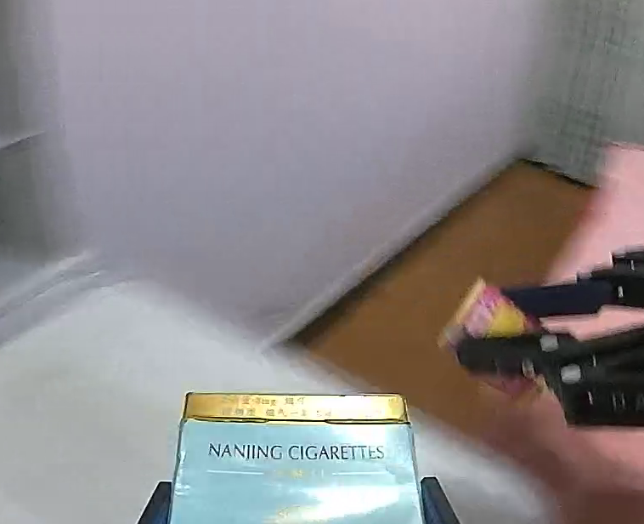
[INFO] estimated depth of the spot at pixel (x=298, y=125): 97.5 centimeters
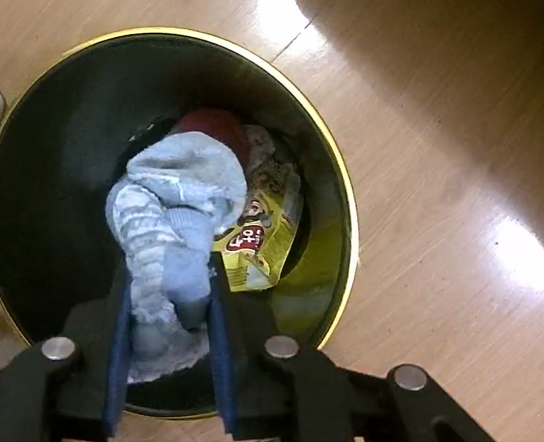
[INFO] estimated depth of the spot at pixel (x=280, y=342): 8.9 centimeters
